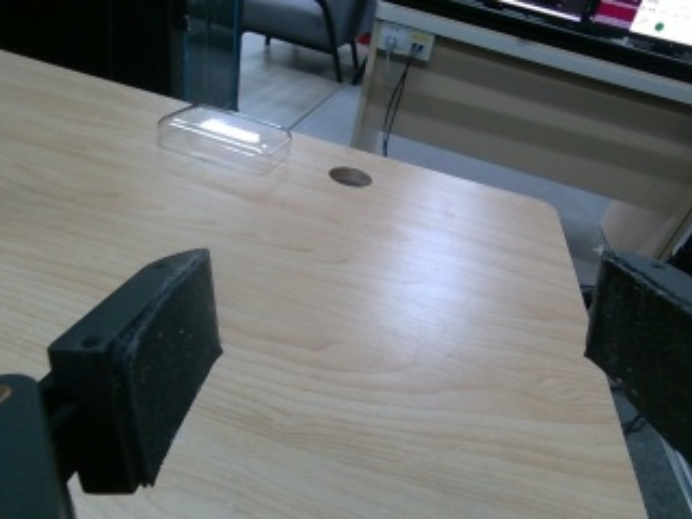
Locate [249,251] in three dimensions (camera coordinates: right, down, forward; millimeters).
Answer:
(-77, -6, 388)

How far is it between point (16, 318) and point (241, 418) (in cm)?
15.2

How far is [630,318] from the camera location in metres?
0.09

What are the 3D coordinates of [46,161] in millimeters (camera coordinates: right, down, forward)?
(-275, -91, 450)

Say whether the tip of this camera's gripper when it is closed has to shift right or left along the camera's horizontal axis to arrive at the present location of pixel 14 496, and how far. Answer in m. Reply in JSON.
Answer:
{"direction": "left", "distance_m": 0.049}

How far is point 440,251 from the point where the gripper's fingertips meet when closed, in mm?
335

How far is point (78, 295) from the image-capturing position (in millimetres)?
316

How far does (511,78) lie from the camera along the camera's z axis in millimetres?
1190

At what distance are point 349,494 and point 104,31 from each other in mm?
1258

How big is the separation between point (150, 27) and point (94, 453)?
132.5 cm

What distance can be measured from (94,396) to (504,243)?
0.45m

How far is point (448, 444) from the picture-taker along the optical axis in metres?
0.27

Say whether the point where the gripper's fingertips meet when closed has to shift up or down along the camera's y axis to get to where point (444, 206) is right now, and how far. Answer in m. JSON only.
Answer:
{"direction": "up", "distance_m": 0.065}

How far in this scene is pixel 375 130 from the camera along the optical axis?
1.34m

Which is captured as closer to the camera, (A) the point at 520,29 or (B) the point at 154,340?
(B) the point at 154,340

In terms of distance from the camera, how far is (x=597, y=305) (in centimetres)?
9.4

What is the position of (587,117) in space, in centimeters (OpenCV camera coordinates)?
(63.7, -37.5, 119.6)

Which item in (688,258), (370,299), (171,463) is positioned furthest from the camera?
(688,258)

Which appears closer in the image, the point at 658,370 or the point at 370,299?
the point at 658,370

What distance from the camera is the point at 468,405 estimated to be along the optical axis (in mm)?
294

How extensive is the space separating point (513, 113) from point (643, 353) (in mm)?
1284

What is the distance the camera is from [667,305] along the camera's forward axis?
3.01 inches

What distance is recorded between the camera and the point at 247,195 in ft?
1.51

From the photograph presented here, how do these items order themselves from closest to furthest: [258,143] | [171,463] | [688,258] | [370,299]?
[171,463] < [370,299] < [258,143] < [688,258]

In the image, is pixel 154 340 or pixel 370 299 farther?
pixel 370 299

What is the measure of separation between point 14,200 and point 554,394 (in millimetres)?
439

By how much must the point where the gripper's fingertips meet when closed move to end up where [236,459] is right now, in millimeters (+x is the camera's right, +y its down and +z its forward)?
(-71, 95, 130)
